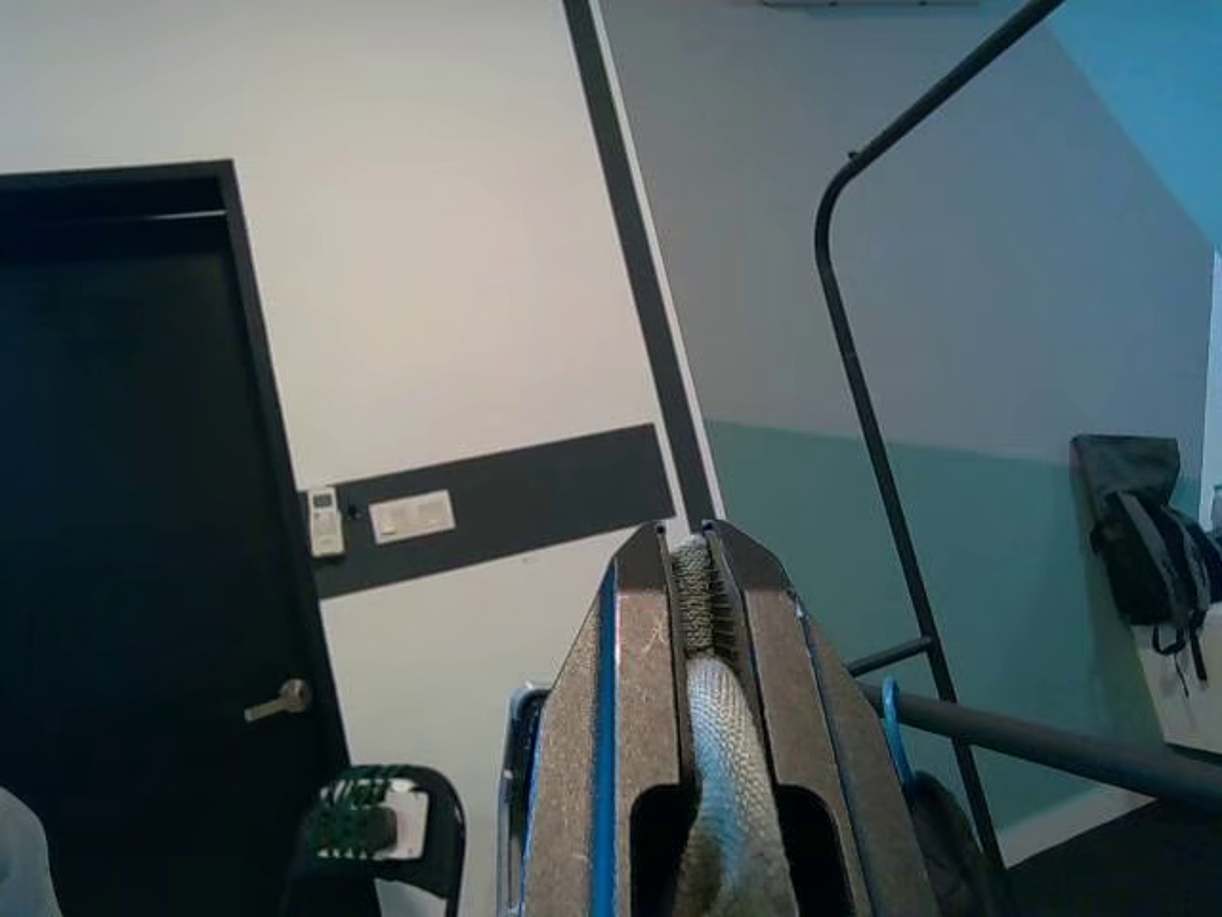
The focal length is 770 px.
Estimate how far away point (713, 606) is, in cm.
8.8
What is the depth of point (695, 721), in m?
0.073
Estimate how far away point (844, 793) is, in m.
0.067
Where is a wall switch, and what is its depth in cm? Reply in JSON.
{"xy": [411, 516], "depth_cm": 147.1}
